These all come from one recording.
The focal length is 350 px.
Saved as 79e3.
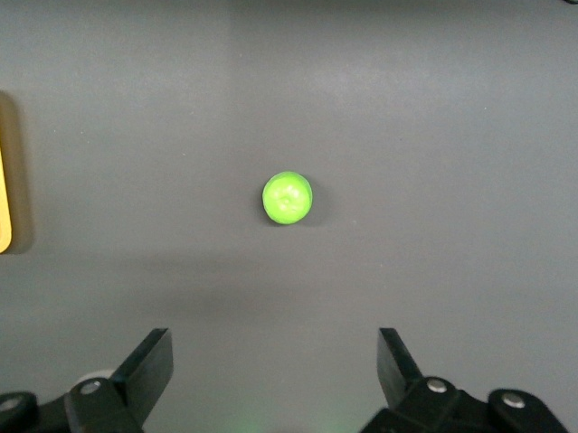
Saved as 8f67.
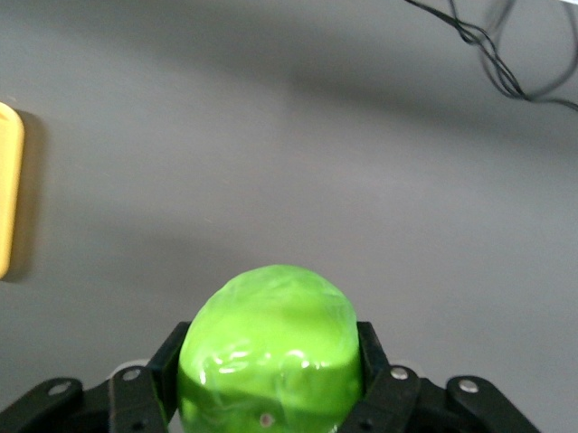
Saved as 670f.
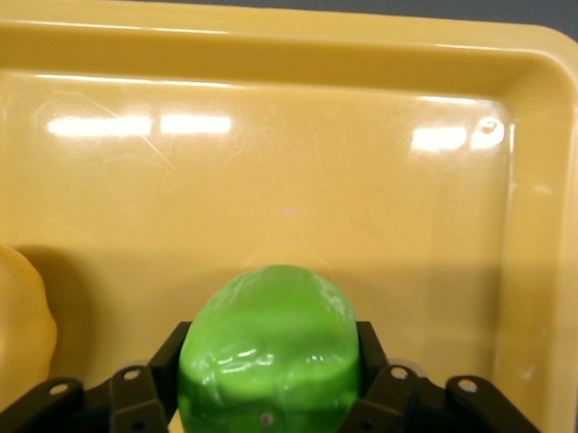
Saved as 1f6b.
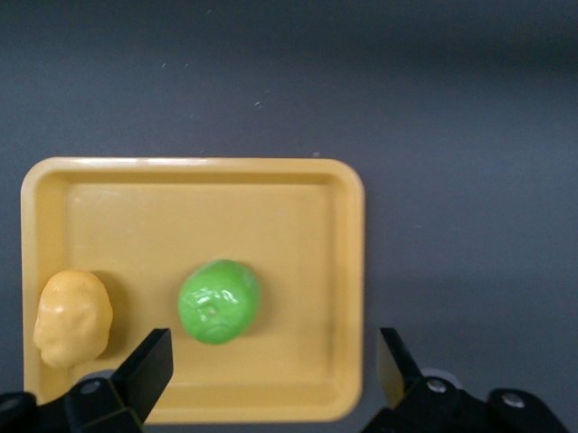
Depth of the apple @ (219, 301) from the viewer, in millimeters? 309 millimeters
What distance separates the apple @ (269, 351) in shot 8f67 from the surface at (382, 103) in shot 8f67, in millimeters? 450 millimeters
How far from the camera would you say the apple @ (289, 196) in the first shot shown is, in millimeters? 497 millimeters
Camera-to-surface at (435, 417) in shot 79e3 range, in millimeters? 91 millimeters
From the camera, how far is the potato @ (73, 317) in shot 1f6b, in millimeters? 322 millimeters
